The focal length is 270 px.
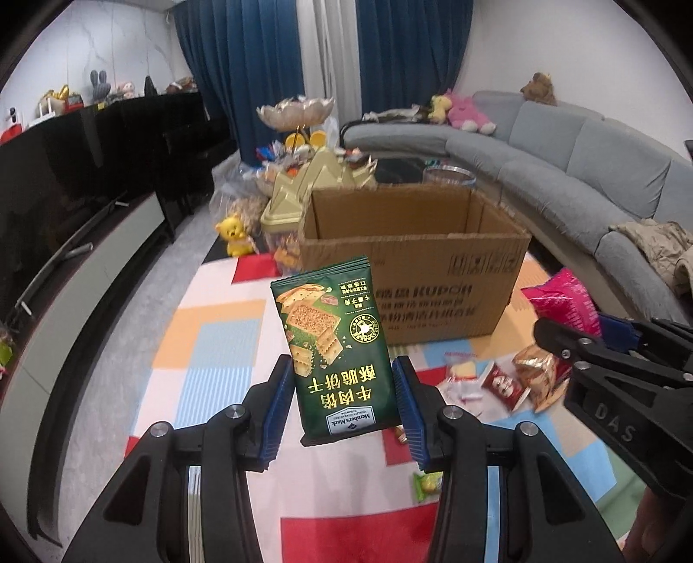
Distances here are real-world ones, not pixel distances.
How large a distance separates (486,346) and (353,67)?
273.0 centimetres

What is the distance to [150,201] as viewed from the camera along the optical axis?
4.024ft

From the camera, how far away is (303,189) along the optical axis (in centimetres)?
37.9

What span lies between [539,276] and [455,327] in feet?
0.870

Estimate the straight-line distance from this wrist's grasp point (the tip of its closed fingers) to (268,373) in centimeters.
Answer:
20.6

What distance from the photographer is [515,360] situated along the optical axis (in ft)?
0.818

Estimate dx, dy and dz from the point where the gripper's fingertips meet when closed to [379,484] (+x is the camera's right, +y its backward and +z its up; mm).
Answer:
(34, -70, -141)

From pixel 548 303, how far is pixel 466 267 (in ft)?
0.401

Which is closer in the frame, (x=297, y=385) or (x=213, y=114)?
(x=297, y=385)

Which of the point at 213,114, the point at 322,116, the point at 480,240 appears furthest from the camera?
the point at 213,114

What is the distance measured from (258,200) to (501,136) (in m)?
2.122

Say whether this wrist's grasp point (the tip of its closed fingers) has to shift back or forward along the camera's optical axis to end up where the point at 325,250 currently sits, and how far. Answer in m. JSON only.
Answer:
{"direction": "forward", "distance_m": 0.091}

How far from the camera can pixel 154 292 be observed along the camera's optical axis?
1142 mm

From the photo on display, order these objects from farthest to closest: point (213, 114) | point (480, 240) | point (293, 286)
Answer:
point (213, 114) → point (480, 240) → point (293, 286)

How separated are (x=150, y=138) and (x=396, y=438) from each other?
1.966 m

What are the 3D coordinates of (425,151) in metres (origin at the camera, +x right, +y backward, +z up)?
(0.606, -1.701, 1.053)

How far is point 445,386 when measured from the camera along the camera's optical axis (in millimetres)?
252

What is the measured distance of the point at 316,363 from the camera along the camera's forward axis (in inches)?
4.53

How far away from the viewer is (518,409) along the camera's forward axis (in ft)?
0.765

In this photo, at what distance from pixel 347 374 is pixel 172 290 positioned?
133.3cm

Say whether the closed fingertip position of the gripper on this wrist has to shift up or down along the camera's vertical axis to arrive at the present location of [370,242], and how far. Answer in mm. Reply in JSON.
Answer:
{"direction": "up", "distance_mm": 78}

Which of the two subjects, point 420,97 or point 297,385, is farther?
point 420,97

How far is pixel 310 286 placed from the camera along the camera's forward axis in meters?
0.130

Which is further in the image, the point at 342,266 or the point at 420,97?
the point at 420,97

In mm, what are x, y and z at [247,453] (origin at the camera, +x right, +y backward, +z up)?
(-27, -61, -44)

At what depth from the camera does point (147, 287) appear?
117.9 cm

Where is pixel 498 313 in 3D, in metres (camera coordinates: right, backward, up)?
(0.187, -0.282, -0.023)
